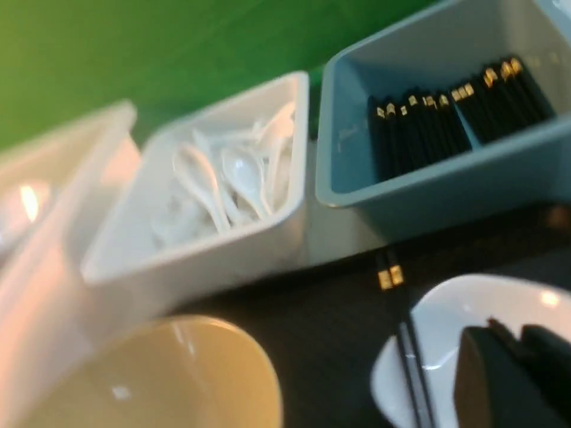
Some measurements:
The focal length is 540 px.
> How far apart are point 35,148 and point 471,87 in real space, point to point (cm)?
57.4
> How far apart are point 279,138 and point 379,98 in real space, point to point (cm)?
15.3
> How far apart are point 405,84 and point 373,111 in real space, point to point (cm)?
5.5
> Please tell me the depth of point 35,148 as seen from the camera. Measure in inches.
29.8
